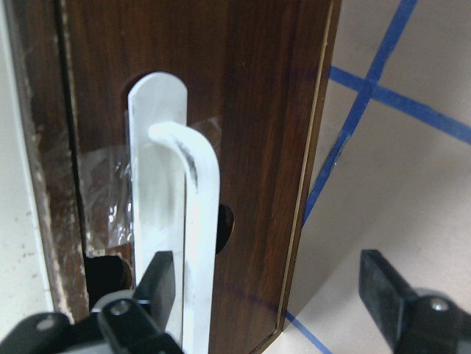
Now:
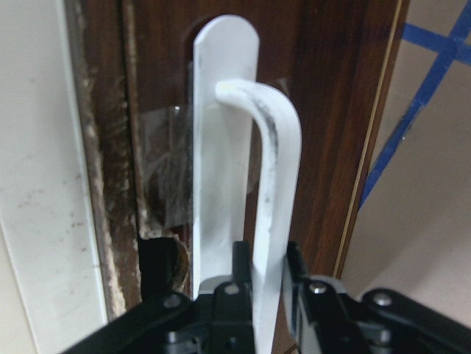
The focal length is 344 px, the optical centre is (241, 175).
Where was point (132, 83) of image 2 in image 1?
[75, 135]
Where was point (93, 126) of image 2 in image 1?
[40, 172]
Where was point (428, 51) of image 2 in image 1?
[350, 90]
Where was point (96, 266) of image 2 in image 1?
[47, 290]
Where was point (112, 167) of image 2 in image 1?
[59, 205]
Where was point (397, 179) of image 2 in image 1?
[332, 199]
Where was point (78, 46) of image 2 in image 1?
[26, 109]
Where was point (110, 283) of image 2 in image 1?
[59, 305]
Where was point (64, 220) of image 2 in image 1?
[16, 251]
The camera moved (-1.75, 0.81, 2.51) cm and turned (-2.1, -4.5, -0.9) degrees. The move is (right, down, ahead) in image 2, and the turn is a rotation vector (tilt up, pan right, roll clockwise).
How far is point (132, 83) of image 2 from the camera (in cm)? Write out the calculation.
Match in image 1: (75, 135)
Lens distortion: small
Corrected for the turn = (75, 135) rotated by (2.1, 4.5, 0.9) degrees = (107, 121)
Parallax in y = 121 - 83 = 38 px
Pixels from centre = 121 - 175 = -54 px
Depth = (focal length · move down - pixels from centre · move ahead) / parallax = (344 · 0.81 - (-54) · 2.51) / 38 = (278.64 - (-135.54)) / 38 = 414.18 / 38 = 10.9 cm
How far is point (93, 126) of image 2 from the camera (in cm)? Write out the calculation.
Match in image 1: (40, 172)
Lens distortion: small
Corrected for the turn = (40, 172) rotated by (2.1, 4.5, 0.9) degrees = (75, 157)
Parallax in y = 157 - 126 = 31 px
Pixels from centre = 157 - 175 = -18 px
Depth = (focal length · move down - pixels from centre · move ahead) / parallax = (344 · 0.81 - (-18) · 2.51) / 31 = (278.64 - (-45.18)) / 31 = 323.82 / 31 = 10.4 cm
